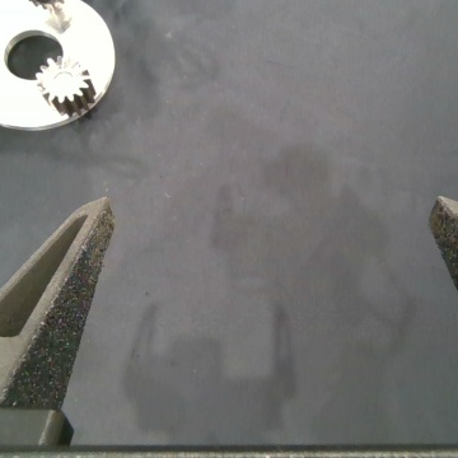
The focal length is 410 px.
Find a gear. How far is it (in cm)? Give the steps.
Location: (65, 82)
Opposite edges: (50, 104), (81, 68)
Span in the image = sqrt((81 - 50)^2 + (104 - 68)^2) = 48 px
Physical span: about 3.9 cm
Distance from the camera = focal length * physical span / span in the image = 410 * 3.9 / 48 = 33.3 cm
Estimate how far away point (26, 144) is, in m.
0.351
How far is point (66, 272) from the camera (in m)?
0.092
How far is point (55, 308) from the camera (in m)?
0.086
